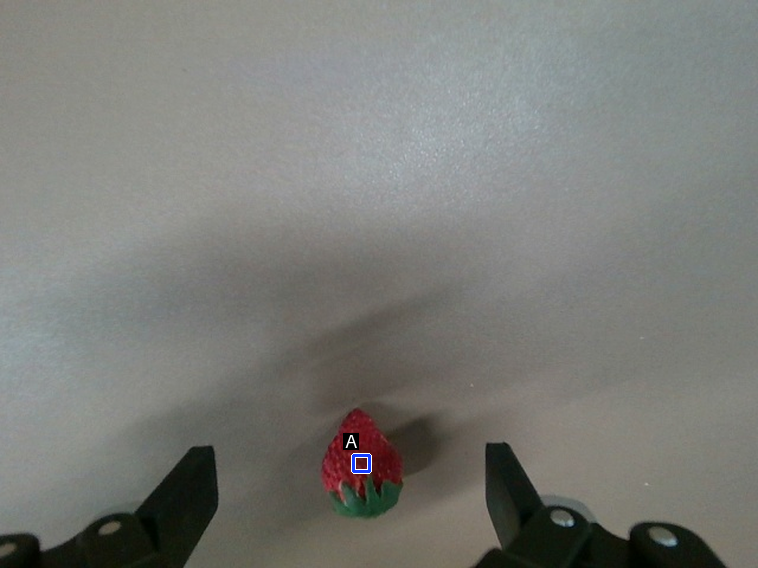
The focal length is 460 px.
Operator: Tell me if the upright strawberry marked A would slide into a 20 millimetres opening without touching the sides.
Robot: nope
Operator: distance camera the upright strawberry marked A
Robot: about 178 millimetres
